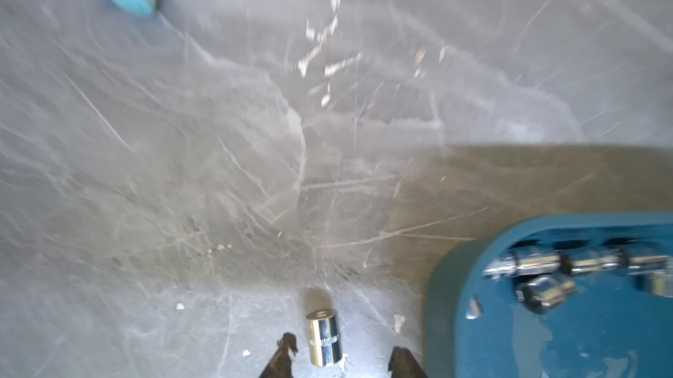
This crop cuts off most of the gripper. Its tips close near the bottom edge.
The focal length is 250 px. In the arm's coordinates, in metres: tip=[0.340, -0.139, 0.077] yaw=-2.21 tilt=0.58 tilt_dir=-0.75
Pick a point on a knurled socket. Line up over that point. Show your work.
Knurled socket: pixel (325, 348)
Spot straight below the gripper: (332, 322)
Offset right in the image ≈ -0.003 m
Offset up in the image ≈ -0.014 m
Image right, in the arm's axes = (cos(yaw), sin(yaw)) = (cos(-2.21), sin(-2.21)) = (-0.597, -0.803)
Image up, in the arm's axes = (-sin(yaw), cos(yaw)) = (0.803, -0.597)
Move = offset right × image right + offset up × image up = -0.003 × (-0.597, -0.803) + (-0.014) × (0.803, -0.597) = (-0.009, 0.011) m
New position = tip + move = (0.340, -0.139) + (-0.009, 0.011) = (0.331, -0.128) m
Distance to move = √((-0.009)² + 0.011²) = 0.014 m
Already lined up (within 0.02 m)? 0.014 < 0.02, so yes
